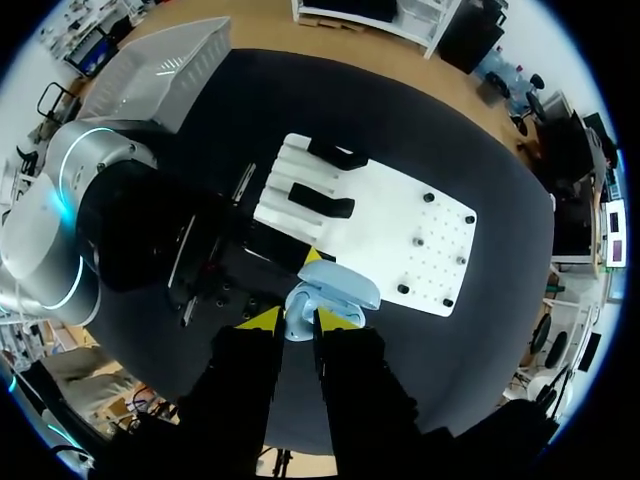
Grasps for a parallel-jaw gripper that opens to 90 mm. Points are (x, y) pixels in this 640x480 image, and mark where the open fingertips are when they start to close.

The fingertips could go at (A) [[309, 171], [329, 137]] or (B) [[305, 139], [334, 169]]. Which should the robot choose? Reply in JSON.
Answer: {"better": "A", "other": "finger_hits_object"}

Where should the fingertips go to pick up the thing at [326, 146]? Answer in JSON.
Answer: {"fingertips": [[329, 173], [341, 145]]}

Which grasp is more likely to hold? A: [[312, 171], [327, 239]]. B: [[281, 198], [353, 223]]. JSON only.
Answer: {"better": "B", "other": "blocked"}

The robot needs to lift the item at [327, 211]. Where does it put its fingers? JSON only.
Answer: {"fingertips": [[288, 187], [351, 221]]}

